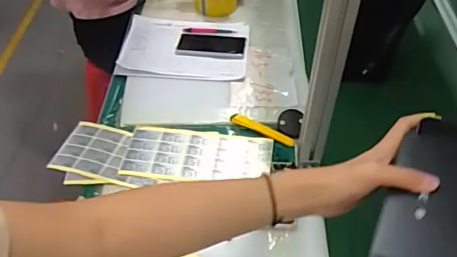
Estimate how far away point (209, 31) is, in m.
1.136
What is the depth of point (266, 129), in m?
0.926
